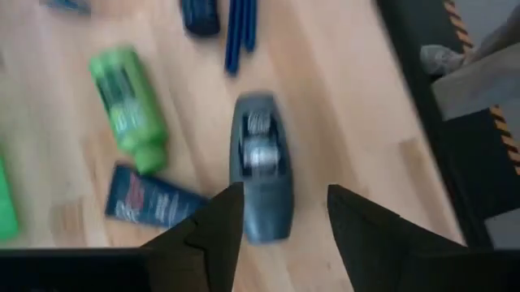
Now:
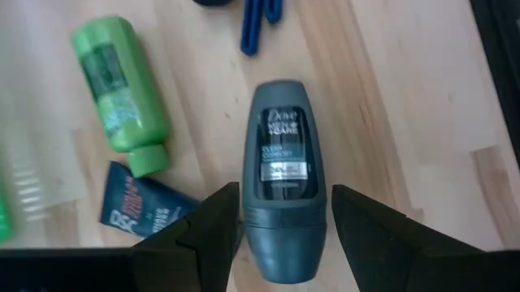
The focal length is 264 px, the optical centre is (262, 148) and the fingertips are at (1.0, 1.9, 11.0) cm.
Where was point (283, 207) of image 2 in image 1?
[261, 184]
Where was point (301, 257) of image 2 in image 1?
[276, 220]
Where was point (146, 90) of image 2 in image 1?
[149, 100]
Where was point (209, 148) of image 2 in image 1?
[200, 148]
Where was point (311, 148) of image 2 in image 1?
[280, 143]
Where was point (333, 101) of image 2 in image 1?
[295, 109]
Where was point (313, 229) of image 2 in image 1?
[284, 198]
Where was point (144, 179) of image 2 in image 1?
[146, 177]
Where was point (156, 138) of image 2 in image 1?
[157, 137]
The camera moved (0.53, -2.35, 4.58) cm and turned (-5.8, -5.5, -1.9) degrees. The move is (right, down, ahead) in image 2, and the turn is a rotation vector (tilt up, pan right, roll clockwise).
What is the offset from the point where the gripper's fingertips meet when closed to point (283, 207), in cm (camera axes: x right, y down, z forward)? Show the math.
In image 1: (261, 184)
Lens distortion: small
Without the rotation = (261, 184) rotated by (5.8, 5.5, 1.9) degrees = (286, 158)
Parallax in y = 158 - 207 = -49 px
Pixels from centre = 158 - 148 = 10 px
Depth = (focal length * move down - pixels from centre * move ahead) / parallax = (264 * (-2.35) - 10 * 4.58) / (-49) = (-620.4 - 45.8) / (-49) = -666.2 / (-49) = 13.6 cm
Right of the camera = (x - centre x) * depth / focal length = (283 - 262) * 13.6 / 264 = 1.1 cm
Down from the camera = (y - centre y) * depth / focal length = (207 - 148) * 13.6 / 264 = 3.0 cm
Offset = (right, down, depth) - fingertips = (1.1, 3.0, 13.6) - (1.0, 1.9, 11.0) = (0.1, 1.1, 2.6) cm
Between the fingers? no
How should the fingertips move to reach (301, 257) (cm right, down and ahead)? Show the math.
In image 1: (276, 220)
Lens distortion: small
Without the rotation = (276, 220) rotated by (5.8, 5.5, 1.9) degrees = (299, 193)
Parallax in y = 193 - 257 = -64 px
Pixels from centre = 193 - 148 = 45 px
Depth = (focal length * move down - pixels from centre * move ahead) / parallax = (264 * (-2.35) - 45 * 4.58) / (-64) = (-620.4 - 206.1) / (-64) = -826.5 / (-64) = 12.9 cm
Right of the camera = (x - centre x) * depth / focal length = (301 - 262) * 12.9 / 264 = 1.9 cm
Down from the camera = (y - centre y) * depth / focal length = (257 - 148) * 12.9 / 264 = 5.3 cm
Offset = (right, down, depth) - fingertips = (1.9, 5.3, 12.9) - (1.0, 1.9, 11.0) = (0.9, 3.4, 1.9) cm
Between the fingers? no
